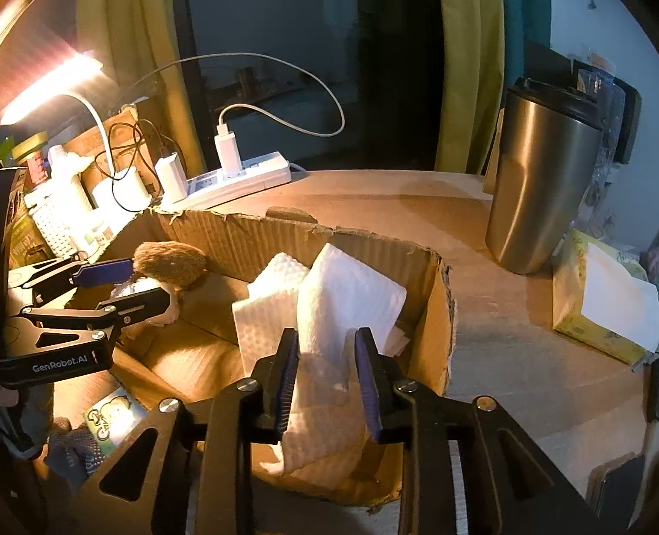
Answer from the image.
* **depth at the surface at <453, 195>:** 300 millimetres.
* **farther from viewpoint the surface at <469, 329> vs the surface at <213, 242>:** The surface at <213, 242>.
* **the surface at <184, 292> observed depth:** 214 millimetres.
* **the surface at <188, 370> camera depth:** 163 millimetres.
